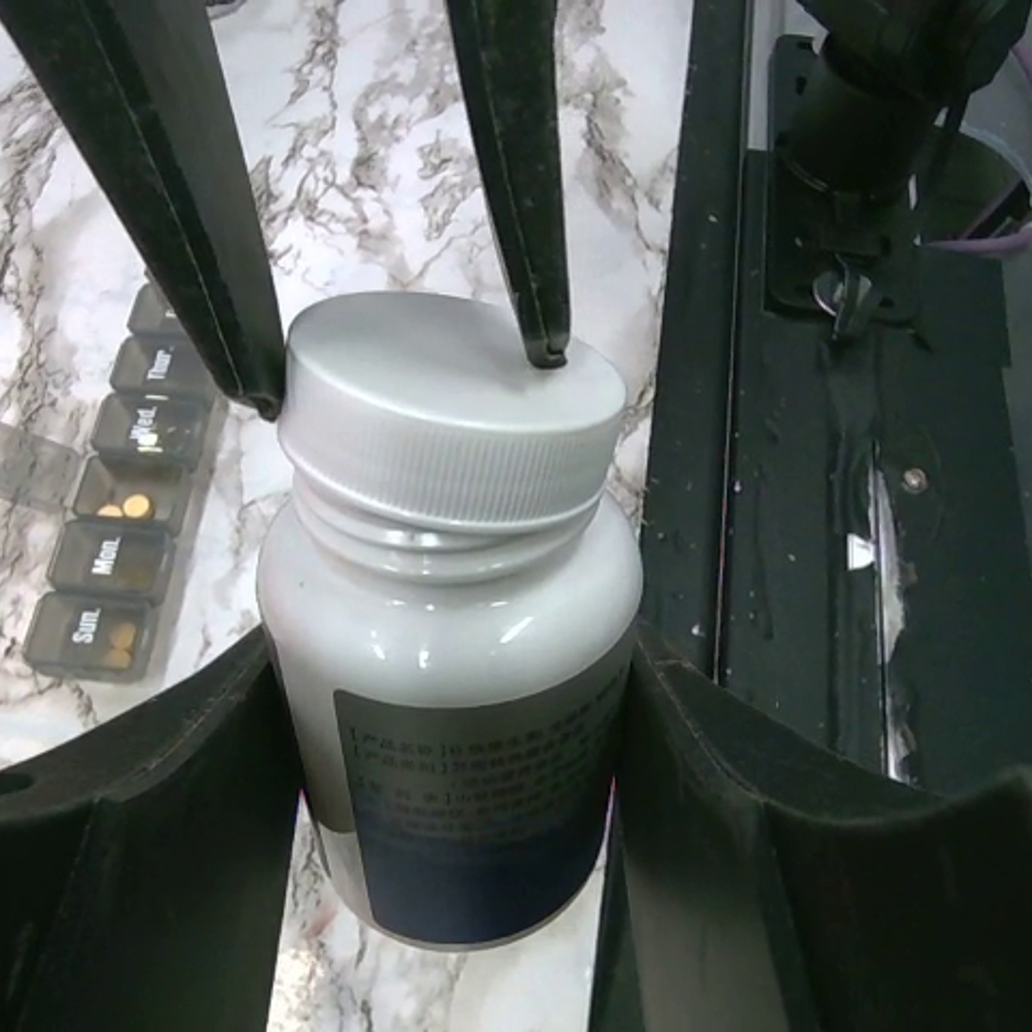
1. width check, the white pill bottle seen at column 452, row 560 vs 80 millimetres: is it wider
no
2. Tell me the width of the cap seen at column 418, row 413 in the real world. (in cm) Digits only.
3.4
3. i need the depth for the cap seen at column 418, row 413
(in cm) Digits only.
7.9
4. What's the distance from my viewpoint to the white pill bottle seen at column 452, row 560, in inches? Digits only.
3.5
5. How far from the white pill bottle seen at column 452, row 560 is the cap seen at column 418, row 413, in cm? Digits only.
1.7
